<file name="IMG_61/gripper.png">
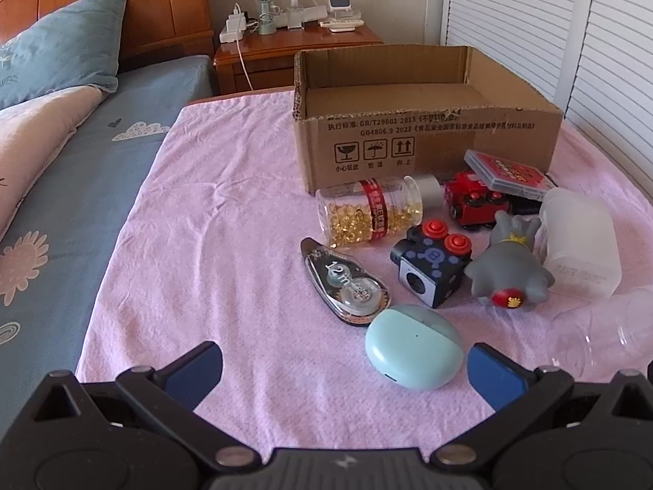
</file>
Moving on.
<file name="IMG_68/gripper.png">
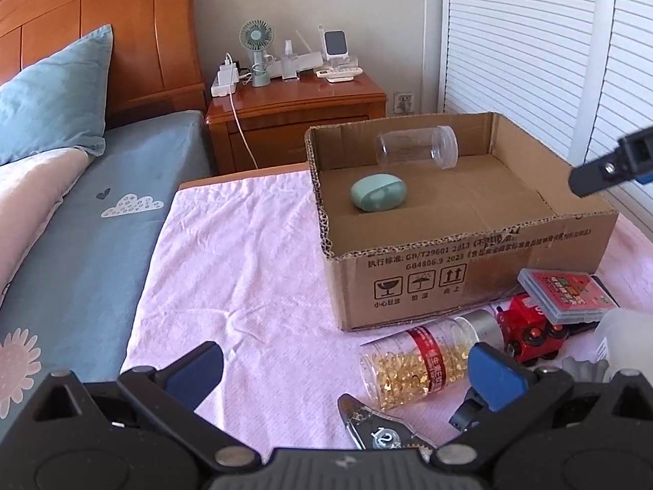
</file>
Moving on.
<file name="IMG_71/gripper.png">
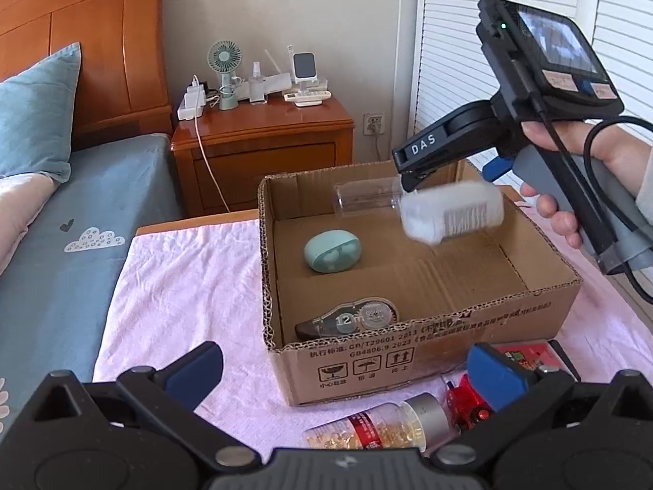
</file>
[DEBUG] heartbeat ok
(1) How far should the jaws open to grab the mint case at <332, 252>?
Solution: 58 millimetres
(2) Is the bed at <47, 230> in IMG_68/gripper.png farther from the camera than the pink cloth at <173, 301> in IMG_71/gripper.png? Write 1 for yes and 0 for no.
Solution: 1
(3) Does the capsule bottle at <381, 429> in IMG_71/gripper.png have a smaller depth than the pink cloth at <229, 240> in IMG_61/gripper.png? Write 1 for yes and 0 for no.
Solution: 1
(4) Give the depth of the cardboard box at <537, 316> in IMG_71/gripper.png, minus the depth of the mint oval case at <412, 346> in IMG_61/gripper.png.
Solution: 65 millimetres
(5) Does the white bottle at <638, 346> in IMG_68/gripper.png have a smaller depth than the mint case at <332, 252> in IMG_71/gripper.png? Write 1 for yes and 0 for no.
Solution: 1
